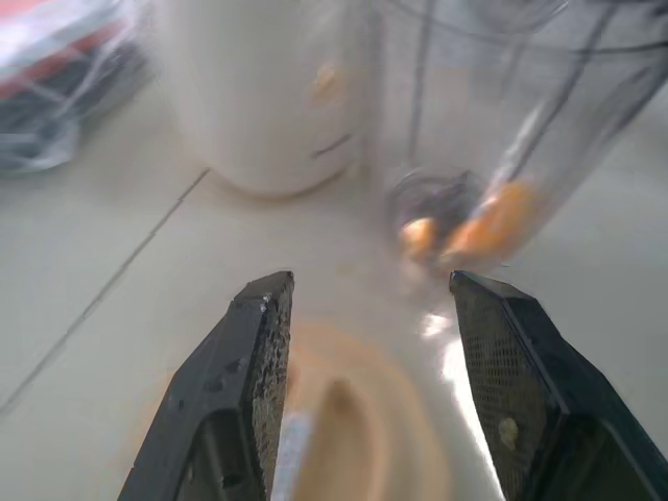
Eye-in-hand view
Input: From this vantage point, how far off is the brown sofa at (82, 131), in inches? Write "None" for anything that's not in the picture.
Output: None
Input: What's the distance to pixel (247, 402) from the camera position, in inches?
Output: 2.4
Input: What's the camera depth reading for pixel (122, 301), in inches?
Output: 10.1
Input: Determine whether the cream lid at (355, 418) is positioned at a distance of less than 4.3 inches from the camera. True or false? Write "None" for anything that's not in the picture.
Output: false
